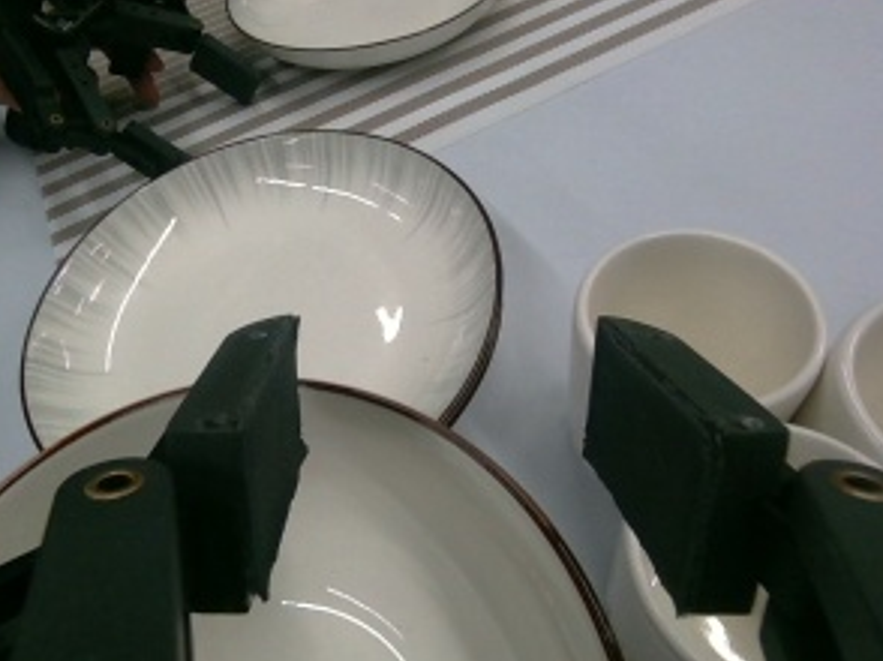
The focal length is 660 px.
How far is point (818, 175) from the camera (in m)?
0.28
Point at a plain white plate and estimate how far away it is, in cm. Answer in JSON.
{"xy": [358, 4], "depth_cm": 42.9}
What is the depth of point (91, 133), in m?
0.31
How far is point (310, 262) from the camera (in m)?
0.28
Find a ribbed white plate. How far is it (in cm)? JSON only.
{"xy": [268, 268], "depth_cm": 28.6}
